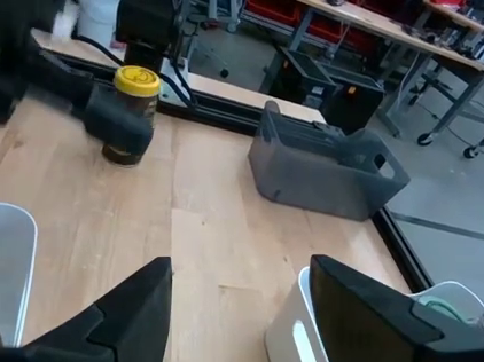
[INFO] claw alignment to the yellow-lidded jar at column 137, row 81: left: 3 inches, up: 2 inches
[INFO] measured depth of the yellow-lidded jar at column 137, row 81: 15 inches
